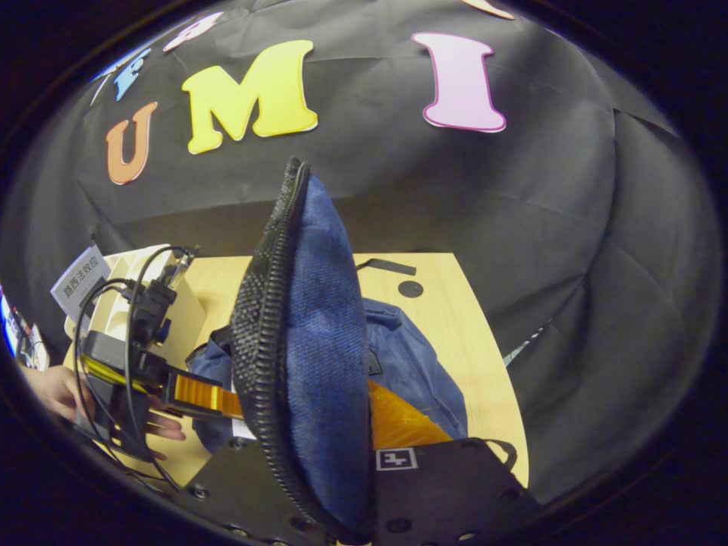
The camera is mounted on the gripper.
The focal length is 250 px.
Between the cream bookshelf at (188, 308) and the bag at (409, 356), the nearer to the camera turns out to be the bag.
Between pixel (262, 193) and pixel (177, 353), the nearer to the camera turns out to be pixel (177, 353).
Between pixel (403, 386) and pixel (222, 321), the nearer to the camera turns out to be pixel (403, 386).
Between pixel (545, 241) and pixel (190, 142), the nearer to the camera turns out to be pixel (190, 142).
